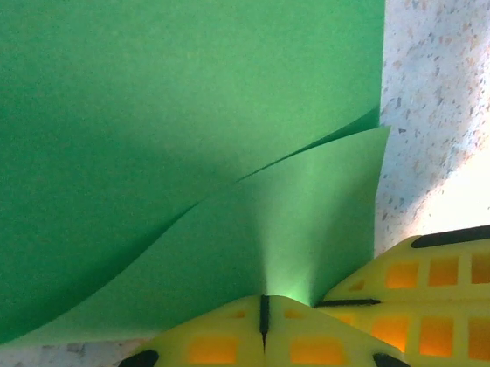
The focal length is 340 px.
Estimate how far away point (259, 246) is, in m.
0.084
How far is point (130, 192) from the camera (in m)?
0.060
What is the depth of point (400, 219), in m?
0.127
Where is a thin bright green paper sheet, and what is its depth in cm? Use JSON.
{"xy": [288, 231], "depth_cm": 8.9}
